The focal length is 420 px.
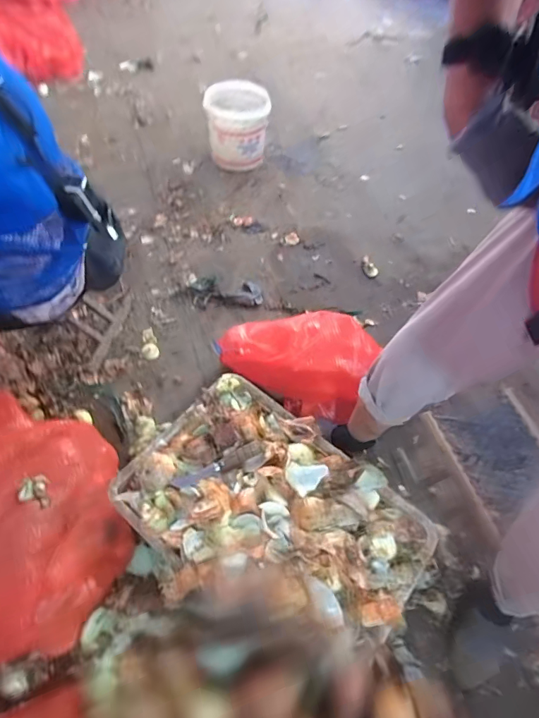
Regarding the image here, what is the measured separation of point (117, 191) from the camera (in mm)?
1711

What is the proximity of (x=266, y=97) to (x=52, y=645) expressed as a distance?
1753mm

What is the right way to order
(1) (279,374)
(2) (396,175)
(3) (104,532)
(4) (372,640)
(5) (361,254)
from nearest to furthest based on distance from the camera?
(4) (372,640) → (3) (104,532) → (1) (279,374) → (5) (361,254) → (2) (396,175)

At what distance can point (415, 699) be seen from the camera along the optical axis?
0.836 meters

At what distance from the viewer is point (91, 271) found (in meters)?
0.970

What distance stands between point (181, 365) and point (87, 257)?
38.9 cm

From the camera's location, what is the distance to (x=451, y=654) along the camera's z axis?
87.0cm

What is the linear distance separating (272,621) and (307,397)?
56.1 cm

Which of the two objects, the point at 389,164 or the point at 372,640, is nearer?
the point at 372,640

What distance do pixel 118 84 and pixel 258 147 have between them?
3.059 ft

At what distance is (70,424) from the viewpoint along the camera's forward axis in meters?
0.926

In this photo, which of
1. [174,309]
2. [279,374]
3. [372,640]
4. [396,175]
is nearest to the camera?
[372,640]

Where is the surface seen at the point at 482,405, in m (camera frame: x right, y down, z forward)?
(0.482, 0.105, 0.944)

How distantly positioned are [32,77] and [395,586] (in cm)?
276.8

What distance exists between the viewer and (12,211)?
0.767 m

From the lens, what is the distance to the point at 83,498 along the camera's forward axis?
0.776 m

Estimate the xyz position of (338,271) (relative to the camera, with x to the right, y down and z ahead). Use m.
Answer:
(0.241, -0.305, 1.447)

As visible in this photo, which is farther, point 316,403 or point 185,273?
point 185,273

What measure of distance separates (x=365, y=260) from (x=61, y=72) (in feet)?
6.732

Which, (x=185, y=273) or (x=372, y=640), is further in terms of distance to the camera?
(x=185, y=273)

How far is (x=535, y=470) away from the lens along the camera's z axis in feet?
2.866

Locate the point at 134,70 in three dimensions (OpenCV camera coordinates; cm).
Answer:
(-68.7, -146.6, 211.9)

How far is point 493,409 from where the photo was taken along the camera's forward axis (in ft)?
3.094
